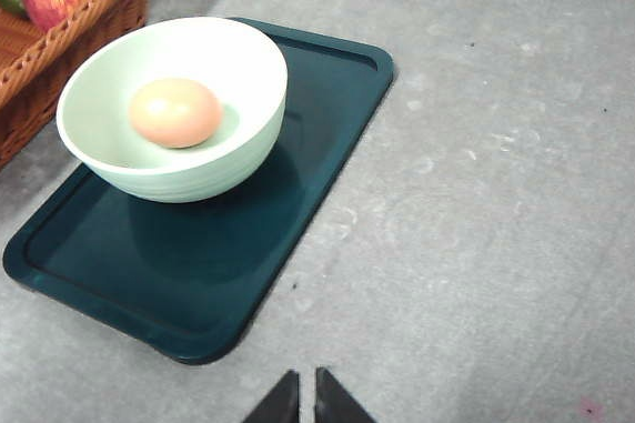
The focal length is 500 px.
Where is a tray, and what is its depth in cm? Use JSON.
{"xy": [177, 274], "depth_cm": 29.2}
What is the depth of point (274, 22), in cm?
41.8
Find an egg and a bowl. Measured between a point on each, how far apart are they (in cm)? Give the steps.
Egg: at (174, 111), depth ≈ 30.9 cm
Bowl: at (223, 54), depth ≈ 32.6 cm
Difference across the image ≈ 5.0 cm
Depth difference = 32.6 − 30.9 = 1.7 cm
Straight-line distance = √(difference across the image² + depth difference²) = √(5.0² + 1.7²) = 5.3 cm
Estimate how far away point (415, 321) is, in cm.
26.8
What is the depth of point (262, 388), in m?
0.256
